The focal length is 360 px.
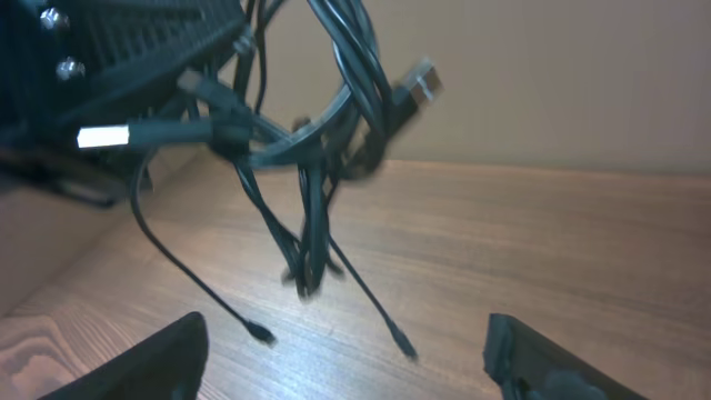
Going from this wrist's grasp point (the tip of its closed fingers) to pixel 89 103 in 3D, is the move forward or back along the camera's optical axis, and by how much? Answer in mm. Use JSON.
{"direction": "forward", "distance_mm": 24}

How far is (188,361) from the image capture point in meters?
0.083

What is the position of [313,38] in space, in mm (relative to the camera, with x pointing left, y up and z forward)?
(69, 295, 658)

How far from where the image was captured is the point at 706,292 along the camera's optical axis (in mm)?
383

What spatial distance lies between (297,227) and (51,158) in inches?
22.15

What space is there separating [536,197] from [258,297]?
465 mm

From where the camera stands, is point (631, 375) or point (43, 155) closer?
point (43, 155)

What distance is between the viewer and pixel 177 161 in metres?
1.039

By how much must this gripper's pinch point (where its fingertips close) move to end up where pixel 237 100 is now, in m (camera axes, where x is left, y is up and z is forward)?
(0.044, 0.073, 0.043)

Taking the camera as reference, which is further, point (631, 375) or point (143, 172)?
point (631, 375)

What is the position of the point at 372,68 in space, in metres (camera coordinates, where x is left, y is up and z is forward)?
(-0.008, 0.047, 0.129)

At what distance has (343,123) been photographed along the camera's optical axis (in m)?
0.133

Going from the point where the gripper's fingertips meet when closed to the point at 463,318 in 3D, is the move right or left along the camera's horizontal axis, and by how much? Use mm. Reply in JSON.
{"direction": "right", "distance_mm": 139}

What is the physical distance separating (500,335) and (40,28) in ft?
0.566

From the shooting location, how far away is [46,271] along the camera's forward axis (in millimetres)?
802

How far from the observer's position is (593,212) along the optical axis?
1.645 feet

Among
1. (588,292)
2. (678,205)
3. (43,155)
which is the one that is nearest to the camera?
(43,155)

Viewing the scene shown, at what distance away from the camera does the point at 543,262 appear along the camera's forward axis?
46.9 centimetres

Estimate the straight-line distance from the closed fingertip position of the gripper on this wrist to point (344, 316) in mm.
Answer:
427

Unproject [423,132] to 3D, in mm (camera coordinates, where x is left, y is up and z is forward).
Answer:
(-137, 126, 685)

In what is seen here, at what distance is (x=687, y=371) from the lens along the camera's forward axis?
0.339 meters

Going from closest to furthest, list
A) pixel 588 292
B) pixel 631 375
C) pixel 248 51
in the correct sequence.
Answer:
pixel 248 51 < pixel 631 375 < pixel 588 292

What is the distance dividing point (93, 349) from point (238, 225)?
0.319m

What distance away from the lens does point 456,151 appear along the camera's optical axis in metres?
0.679

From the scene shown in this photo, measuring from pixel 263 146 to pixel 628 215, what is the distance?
0.538m

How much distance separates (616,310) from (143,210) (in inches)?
39.15

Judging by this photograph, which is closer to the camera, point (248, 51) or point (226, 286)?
point (248, 51)
